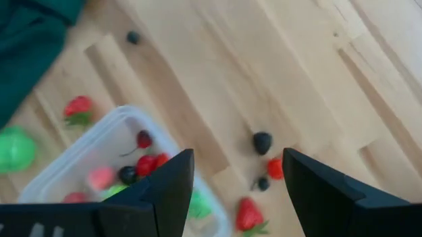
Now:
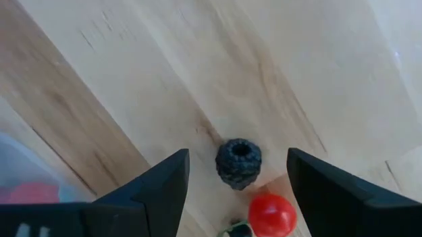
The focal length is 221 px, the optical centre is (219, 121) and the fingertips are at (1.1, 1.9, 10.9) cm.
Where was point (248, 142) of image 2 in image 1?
[266, 132]
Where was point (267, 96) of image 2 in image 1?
[271, 112]
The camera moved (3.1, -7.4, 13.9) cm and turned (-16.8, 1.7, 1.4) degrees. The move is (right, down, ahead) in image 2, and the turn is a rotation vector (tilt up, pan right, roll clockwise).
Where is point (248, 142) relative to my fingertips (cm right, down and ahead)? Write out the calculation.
In image 1: (266, 132)
Lens distortion: small
With the camera's turn undone = (266, 132) rotated by (16.8, -1.7, -1.4) degrees = (260, 65)
Disparity in y = 65 - 142 = -77 px
Pixels from centre = 65 - 121 = -56 px
Depth = (focal length · move down - pixels from centre · move ahead) / disparity = (221 · (-7.4) - (-56) · 13.9) / (-77) = (-1635.4 - (-778.4)) / (-77) = -857 / (-77) = 11.1 cm
Right of the camera = (x - centre x) · depth / focal length = (248 - 219) · 11.1 / 221 = 1.5 cm
Down from the camera = (y - centre y) · depth / focal length = (142 - 121) · 11.1 / 221 = 1.1 cm
Offset = (right, down, depth) - fingertips = (1.5, 1.1, 11.1) - (1.1, 1.9, 10.9) = (0.4, -0.8, 0.2) cm
Would the fingertips close on that exact spot? maybe
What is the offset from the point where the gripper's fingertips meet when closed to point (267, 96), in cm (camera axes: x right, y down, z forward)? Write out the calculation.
In image 1: (271, 112)
Lens distortion: small
With the camera's turn undone = (271, 112) rotated by (16.8, -1.7, -1.4) degrees = (266, 43)
Disparity in y = 43 - 96 = -53 px
Pixels from centre = 43 - 121 = -78 px
Depth = (focal length · move down - pixels from centre · move ahead) / disparity = (221 · (-7.4) - (-78) · 13.9) / (-53) = (-1635.4 - (-1084.2)) / (-53) = -551.2 / (-53) = 10.4 cm
Right of the camera = (x - centre x) · depth / focal length = (267 - 219) · 10.4 / 221 = 2.3 cm
Down from the camera = (y - centre y) · depth / focal length = (96 - 121) · 10.4 / 221 = -1.2 cm
Offset = (right, down, depth) - fingertips = (2.3, -1.2, 10.4) - (1.1, 1.9, 10.9) = (1.2, -3.1, -0.5) cm
Would the fingertips close on that exact spot? no
